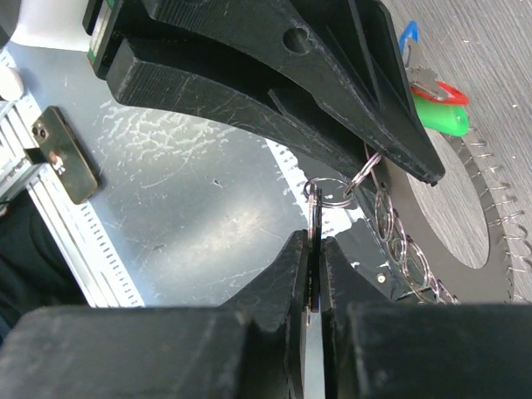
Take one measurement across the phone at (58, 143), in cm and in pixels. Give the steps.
True span ≈ 14.8 cm
Opposite edges: (41, 115), (90, 196)
Span in pixels = √((90 - 41)² + (196 - 115)²) = 95 px
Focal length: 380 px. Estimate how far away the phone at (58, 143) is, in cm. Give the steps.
Distance = focal length × true span / span in pixels = 380 × 14.8 / 95 = 59.2 cm
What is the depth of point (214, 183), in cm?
50.4
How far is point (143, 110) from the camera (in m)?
0.522
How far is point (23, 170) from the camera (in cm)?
60.4
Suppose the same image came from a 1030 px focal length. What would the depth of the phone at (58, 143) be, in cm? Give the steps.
Distance = focal length × true span / span in pixels = 1030 × 14.8 / 95 = 160.5 cm
